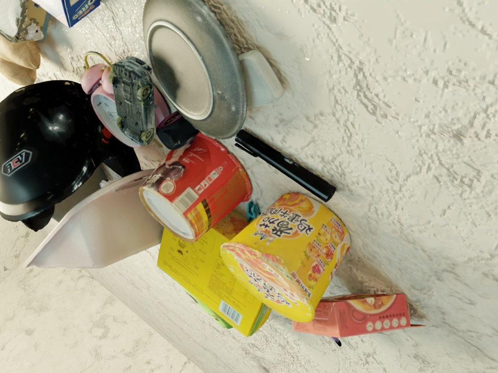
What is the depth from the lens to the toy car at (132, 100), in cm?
59.2
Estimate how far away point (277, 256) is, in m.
0.539
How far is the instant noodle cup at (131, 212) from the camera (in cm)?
101.6
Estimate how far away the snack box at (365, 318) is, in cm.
62.1
